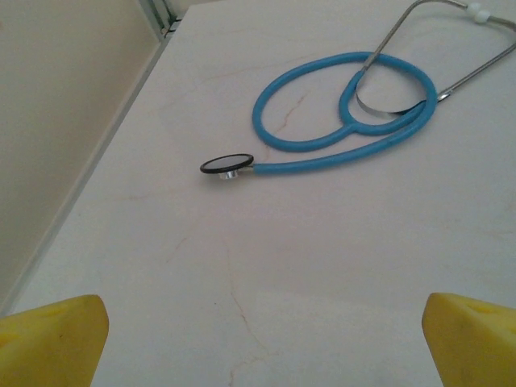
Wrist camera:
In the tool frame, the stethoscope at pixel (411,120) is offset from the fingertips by 12.4cm to the right, 1.3cm up and 19.4cm forward.
